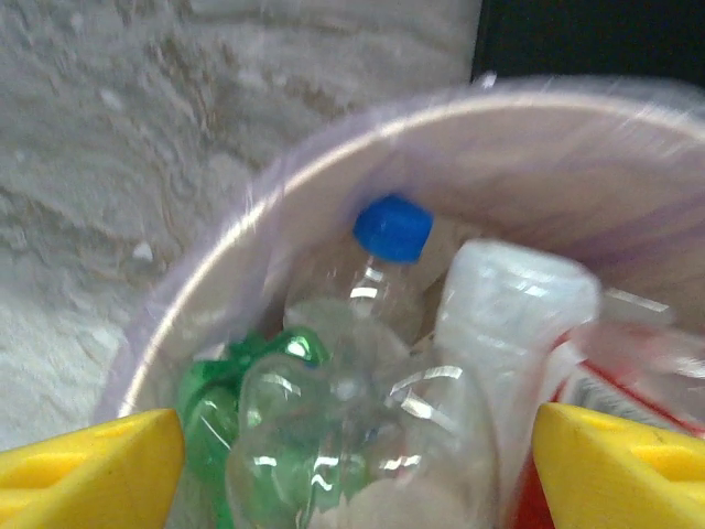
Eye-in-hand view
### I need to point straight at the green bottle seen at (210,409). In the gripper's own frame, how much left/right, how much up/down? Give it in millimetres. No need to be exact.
left: 49 and down: 32

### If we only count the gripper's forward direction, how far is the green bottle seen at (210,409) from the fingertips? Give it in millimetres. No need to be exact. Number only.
39

